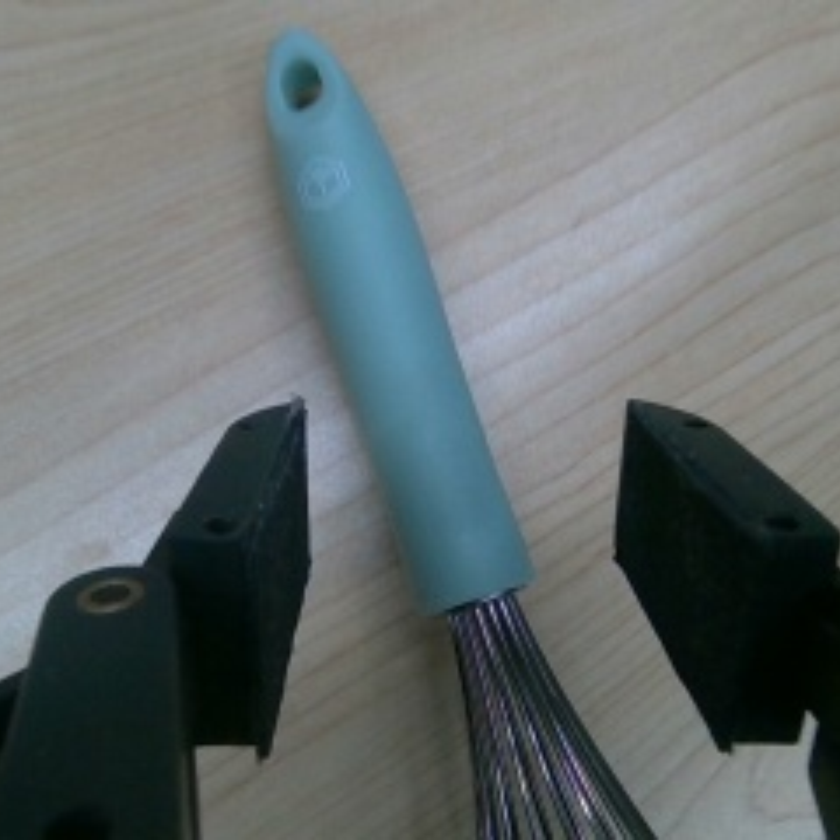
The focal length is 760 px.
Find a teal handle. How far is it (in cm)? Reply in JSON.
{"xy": [362, 246], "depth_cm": 14.4}
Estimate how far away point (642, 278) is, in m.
0.171
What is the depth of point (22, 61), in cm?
17.2
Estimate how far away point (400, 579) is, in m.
0.155
